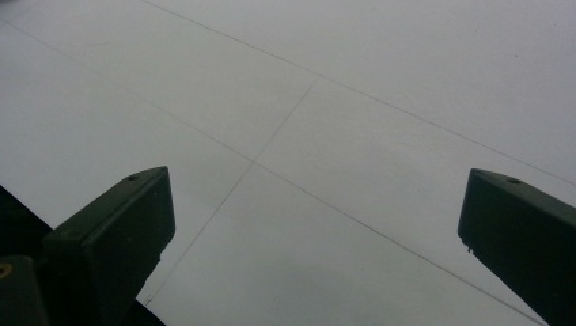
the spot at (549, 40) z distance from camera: 246 millimeters
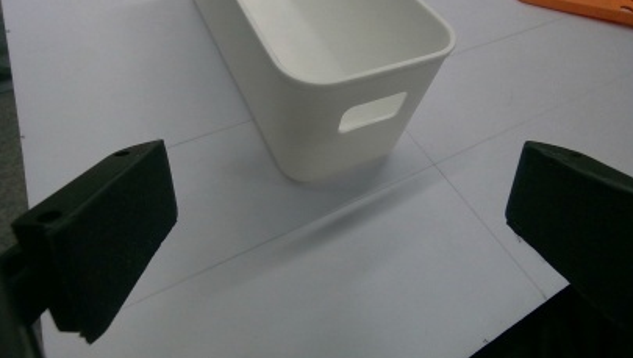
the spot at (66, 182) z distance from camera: 212 millimeters
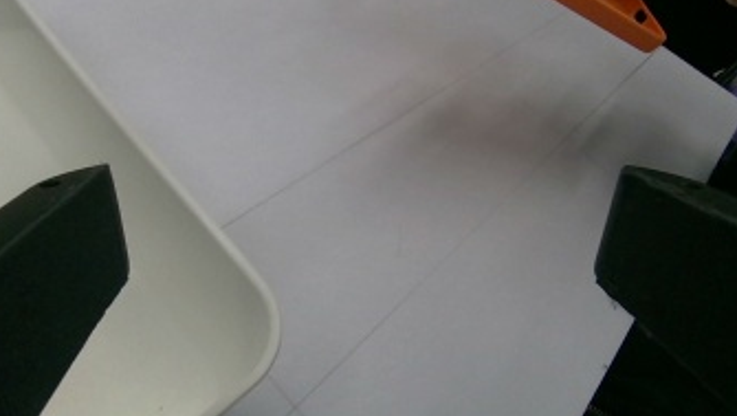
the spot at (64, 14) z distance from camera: 287 millimeters
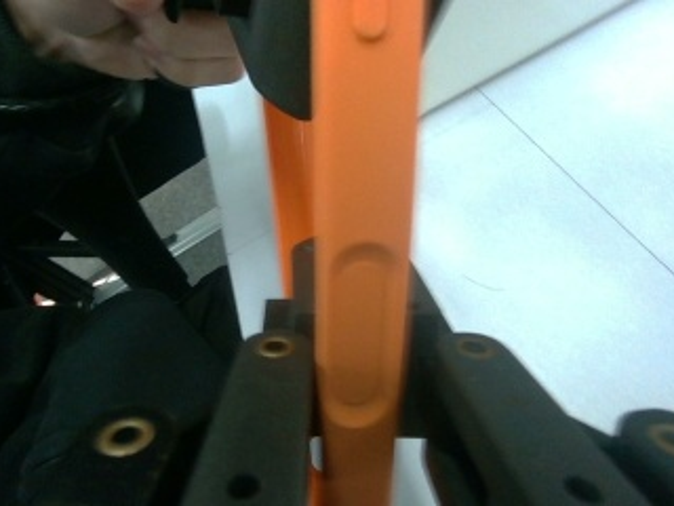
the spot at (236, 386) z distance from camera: 63 millimeters
